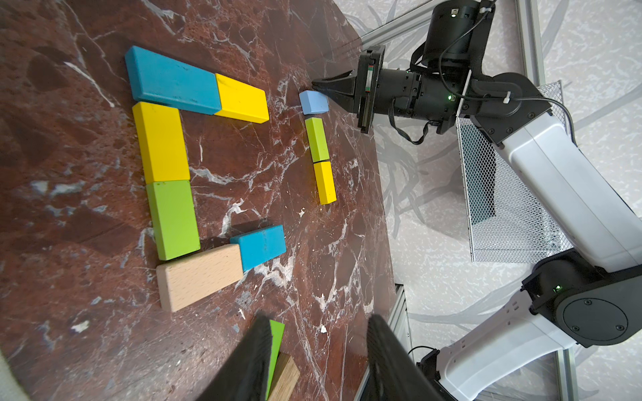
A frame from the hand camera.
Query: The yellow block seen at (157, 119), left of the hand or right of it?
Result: Left.
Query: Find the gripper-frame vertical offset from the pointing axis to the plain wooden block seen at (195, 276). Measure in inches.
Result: Down: 1.3 inches.
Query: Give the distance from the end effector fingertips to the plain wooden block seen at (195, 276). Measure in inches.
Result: Approximately 4.4 inches.
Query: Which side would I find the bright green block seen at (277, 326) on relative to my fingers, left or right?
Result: Left.
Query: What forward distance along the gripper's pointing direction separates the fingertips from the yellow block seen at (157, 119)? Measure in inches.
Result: Approximately 3.9 inches.
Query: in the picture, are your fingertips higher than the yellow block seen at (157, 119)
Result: No.
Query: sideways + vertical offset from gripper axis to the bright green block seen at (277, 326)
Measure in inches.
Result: Left: 1.7 inches / down: 4.8 inches.
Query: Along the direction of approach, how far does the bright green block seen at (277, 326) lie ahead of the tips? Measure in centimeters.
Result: Approximately 8.6 centimeters.
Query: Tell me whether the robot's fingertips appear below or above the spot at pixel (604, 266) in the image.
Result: Below.
